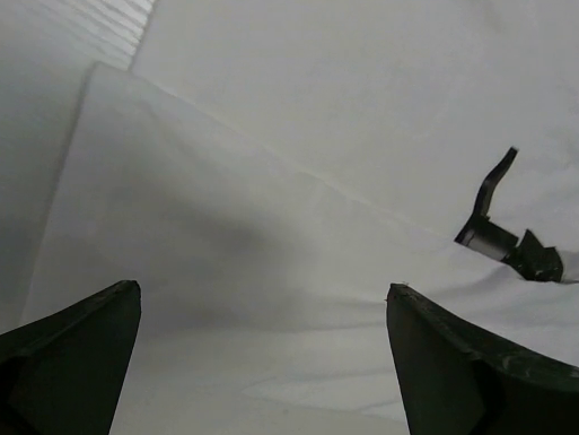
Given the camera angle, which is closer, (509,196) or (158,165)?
(158,165)

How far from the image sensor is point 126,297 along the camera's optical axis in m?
0.14

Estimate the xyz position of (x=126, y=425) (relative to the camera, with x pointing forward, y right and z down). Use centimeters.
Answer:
(22.0, -8.4, 10.7)

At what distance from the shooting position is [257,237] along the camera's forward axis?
21.4 cm

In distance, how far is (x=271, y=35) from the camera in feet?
0.62

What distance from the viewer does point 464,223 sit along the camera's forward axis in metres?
0.26

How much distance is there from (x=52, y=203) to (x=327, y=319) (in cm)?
14.8

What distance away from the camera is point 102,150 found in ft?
0.59

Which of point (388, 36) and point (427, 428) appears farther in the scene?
point (388, 36)

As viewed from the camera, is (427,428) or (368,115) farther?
(368,115)

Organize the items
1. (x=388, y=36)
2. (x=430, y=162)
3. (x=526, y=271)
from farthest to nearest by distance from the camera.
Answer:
(x=526, y=271) > (x=430, y=162) > (x=388, y=36)

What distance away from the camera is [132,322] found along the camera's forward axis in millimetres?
140

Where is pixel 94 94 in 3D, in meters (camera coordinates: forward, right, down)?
(0.173, -0.076, -0.048)

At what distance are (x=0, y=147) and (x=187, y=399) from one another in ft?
0.49

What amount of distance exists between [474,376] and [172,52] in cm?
15.8

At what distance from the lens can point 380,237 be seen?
0.24 meters

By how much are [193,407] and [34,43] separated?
0.18 metres

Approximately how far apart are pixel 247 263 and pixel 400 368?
103 mm

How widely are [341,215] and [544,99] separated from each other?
0.13 m

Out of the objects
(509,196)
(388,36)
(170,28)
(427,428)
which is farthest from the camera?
(509,196)

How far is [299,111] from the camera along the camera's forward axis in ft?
0.67

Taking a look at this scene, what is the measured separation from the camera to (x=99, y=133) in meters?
0.18

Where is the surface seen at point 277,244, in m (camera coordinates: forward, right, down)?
(0.219, -0.006, 0.014)
